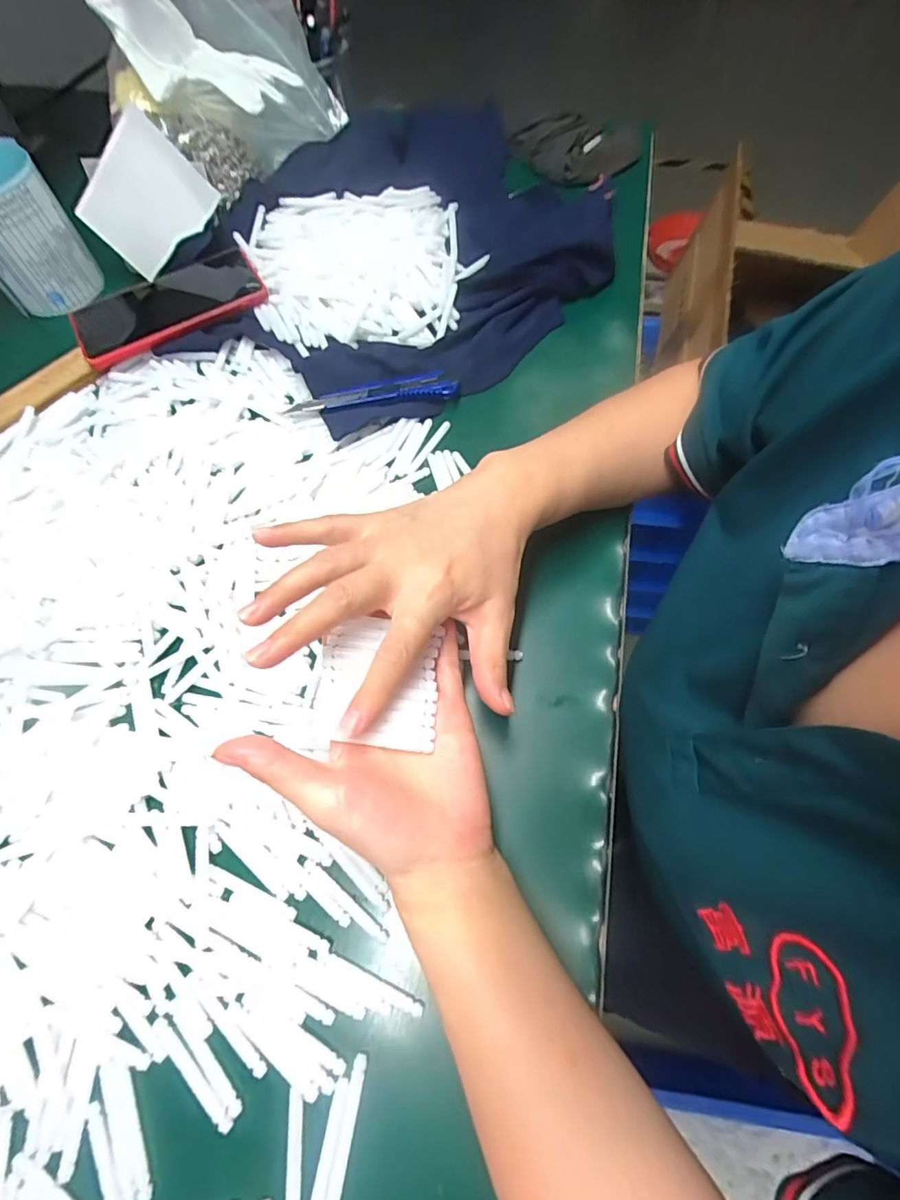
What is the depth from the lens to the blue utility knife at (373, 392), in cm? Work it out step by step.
Opposite edges: (293, 404), (460, 386)
Physical span across the line of sight ≈ 13.8 cm
Span in the image = √((460 - 293)² + (404 - 386)²) = 168 px
Focal length ≈ 520 px
Depth = focal length · physical span / span in the image = 520 · 13.8 / 168 = 42.7 cm
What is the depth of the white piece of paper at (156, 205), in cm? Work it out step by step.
Opposite edges: (108, 140), (202, 232)
Physical span across the line of sight ≈ 11.9 cm
Span in the image = √((202 - 108)² + (232 - 140)²) = 132 px
Depth = focal length · physical span / span in the image = 520 · 11.9 / 132 = 46.9 cm
